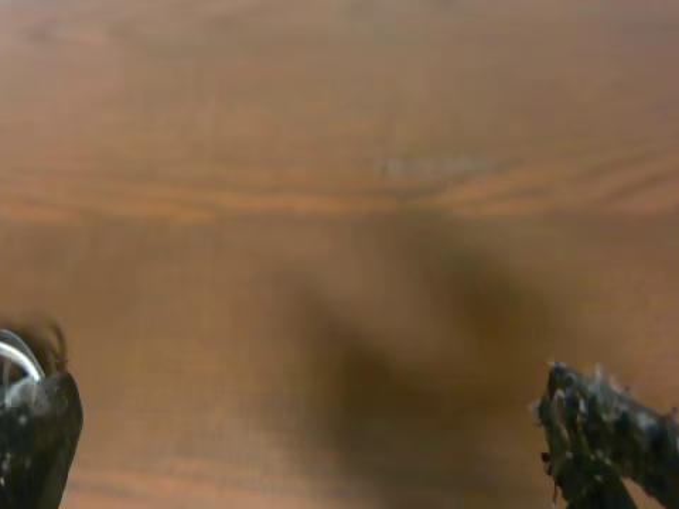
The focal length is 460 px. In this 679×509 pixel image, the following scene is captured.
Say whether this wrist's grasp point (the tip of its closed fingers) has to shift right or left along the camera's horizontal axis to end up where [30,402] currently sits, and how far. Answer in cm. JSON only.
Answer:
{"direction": "left", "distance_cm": 4.5}

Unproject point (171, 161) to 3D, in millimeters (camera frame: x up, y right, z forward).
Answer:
(71, -129, 344)

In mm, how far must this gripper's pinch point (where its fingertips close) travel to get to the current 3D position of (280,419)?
154

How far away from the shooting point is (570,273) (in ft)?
0.930

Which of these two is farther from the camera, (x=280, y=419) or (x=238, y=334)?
(x=238, y=334)

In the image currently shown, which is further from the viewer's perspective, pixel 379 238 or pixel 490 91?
pixel 490 91

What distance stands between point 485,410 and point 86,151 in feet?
1.117

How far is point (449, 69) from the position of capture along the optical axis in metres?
0.395

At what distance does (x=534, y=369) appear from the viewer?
0.824 ft

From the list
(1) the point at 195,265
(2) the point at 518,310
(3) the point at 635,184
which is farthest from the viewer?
(3) the point at 635,184

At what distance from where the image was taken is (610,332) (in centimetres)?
26.2

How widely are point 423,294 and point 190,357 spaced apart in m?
0.141

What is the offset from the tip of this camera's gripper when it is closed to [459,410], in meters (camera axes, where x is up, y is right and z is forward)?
(-0.045, 0.069, 0.145)

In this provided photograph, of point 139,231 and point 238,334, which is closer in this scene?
point 238,334

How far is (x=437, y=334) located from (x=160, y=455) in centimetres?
16.1

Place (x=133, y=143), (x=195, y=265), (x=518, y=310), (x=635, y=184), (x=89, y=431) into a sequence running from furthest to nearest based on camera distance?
(x=133, y=143) > (x=635, y=184) > (x=195, y=265) > (x=518, y=310) > (x=89, y=431)

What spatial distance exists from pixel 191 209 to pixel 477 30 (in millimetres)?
308

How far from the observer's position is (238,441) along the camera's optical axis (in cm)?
23.1

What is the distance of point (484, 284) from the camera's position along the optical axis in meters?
0.280

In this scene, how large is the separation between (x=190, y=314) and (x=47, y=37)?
0.383m

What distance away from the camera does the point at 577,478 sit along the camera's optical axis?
8.8 cm

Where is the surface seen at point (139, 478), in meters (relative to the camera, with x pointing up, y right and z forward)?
(-0.113, -0.100, 0.222)

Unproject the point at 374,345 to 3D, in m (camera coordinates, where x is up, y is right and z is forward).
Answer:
(-0.051, 0.019, 0.260)

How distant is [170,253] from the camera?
29.7 cm

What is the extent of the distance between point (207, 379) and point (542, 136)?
11.37 inches

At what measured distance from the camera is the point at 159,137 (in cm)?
36.0

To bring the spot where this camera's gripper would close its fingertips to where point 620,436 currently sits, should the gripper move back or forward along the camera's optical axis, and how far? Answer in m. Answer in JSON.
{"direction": "back", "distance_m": 0.018}
